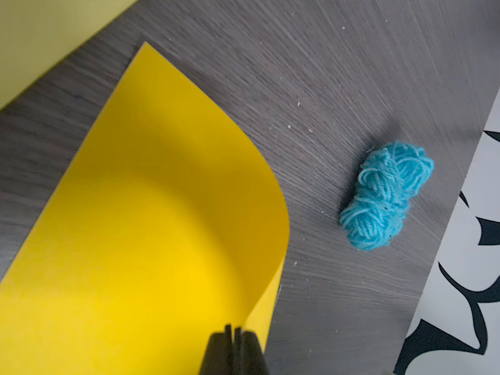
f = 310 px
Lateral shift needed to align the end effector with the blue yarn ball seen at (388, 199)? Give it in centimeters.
The left/right displacement of the blue yarn ball seen at (388, 199) relative to the tool tip is 12.1 cm to the right.
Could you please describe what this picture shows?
A dark gripper at the bottom edge is over a curled yellow sheet on a grey wood-grain surface, with a small bundle of blue yarn to the right, another yellow item at the top left and a white surface with black shapes at the right edge.
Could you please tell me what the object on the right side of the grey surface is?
A bundle of blue yarn
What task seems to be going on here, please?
Folding or handling a yellow sheet
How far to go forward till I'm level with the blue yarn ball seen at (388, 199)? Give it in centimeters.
In the gripper's forward direction, the gap from the tips to the blue yarn ball seen at (388, 199) measures 13.6 cm.
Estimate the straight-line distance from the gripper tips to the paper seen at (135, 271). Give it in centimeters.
The Euclidean distance from the gripper fingertips to the paper seen at (135, 271) is 6.0 cm.
